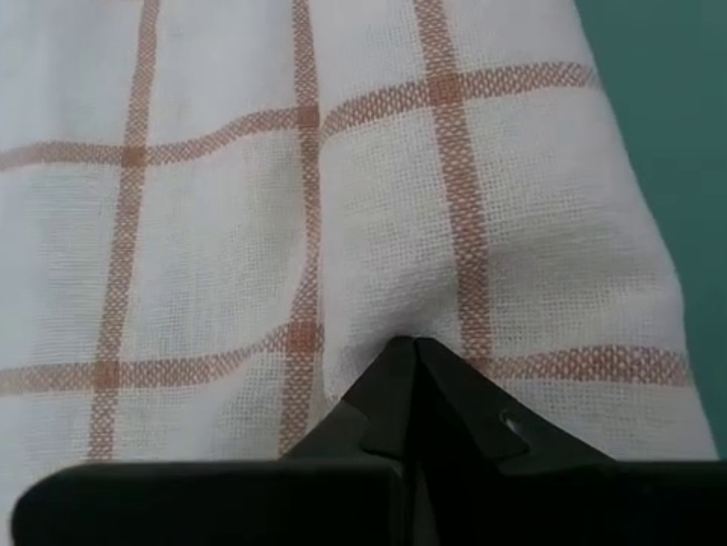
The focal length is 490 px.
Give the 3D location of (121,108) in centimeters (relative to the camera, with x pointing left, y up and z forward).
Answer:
(6.6, 4.5, 13.4)

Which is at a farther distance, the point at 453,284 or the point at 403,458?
the point at 453,284

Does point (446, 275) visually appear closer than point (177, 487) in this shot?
No

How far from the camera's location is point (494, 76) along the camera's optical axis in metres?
0.104

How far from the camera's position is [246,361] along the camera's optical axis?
11.0cm

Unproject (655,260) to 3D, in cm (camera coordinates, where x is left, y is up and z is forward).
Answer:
(-5.9, 0.3, 9.8)

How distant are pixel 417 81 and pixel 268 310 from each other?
6.1 centimetres

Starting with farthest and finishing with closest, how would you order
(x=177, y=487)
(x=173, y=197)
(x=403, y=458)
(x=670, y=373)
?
1. (x=173, y=197)
2. (x=670, y=373)
3. (x=403, y=458)
4. (x=177, y=487)

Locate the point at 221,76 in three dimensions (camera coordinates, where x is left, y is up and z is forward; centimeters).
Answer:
(3.7, 5.2, 13.0)

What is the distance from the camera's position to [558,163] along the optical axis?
10.0cm

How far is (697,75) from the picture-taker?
126 millimetres

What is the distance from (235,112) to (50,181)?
0.052 m

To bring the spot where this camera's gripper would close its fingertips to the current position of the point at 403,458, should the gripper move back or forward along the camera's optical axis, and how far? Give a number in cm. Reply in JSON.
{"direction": "back", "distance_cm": 4.8}

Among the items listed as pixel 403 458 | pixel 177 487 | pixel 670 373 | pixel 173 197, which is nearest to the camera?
pixel 177 487

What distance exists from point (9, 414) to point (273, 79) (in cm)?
10.4

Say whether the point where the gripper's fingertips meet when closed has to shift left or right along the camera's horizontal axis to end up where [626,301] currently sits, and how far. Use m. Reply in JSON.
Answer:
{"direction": "right", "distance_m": 0.041}

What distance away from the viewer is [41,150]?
12.9 centimetres

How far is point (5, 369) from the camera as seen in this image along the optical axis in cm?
11.9

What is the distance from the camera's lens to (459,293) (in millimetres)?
100

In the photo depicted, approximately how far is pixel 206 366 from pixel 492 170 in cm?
7.7

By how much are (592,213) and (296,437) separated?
77 mm

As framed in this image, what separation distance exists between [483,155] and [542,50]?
27 mm

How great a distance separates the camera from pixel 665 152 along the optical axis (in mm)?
124

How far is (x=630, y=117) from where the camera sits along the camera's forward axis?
0.417ft

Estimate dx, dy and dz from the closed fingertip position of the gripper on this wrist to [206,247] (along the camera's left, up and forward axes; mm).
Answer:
(49, 26, 12)

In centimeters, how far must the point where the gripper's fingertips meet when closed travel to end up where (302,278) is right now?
3.1

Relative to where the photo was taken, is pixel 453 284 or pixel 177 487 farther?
pixel 453 284
